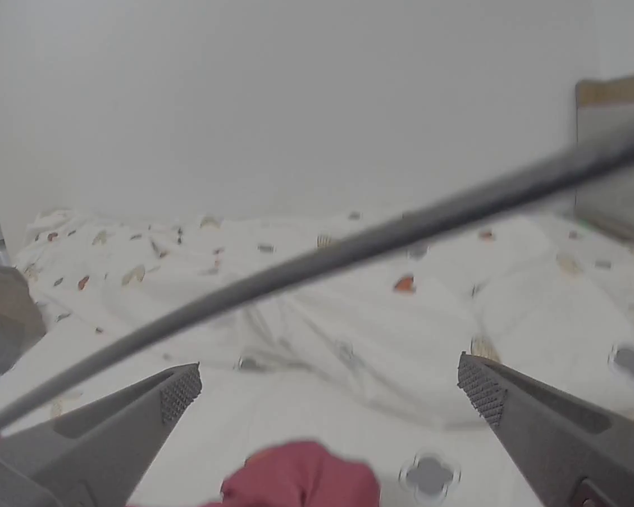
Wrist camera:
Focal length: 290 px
Query: Find the depth of the spot at <260, 68>.
Result: ~73.6 centimeters.
Query: Find the depth of the spot at <560, 89>.
Result: ~61.4 centimeters.
Query: Find the depth of the spot at <495, 461>.
Result: ~18.8 centimeters.
Query: Find the depth of the spot at <273, 408>.
Result: ~29.2 centimeters.
Query: Find the depth of the spot at <317, 309>.
Result: ~34.2 centimeters.
Query: Find the depth of the spot at <226, 412>.
Result: ~29.0 centimeters.
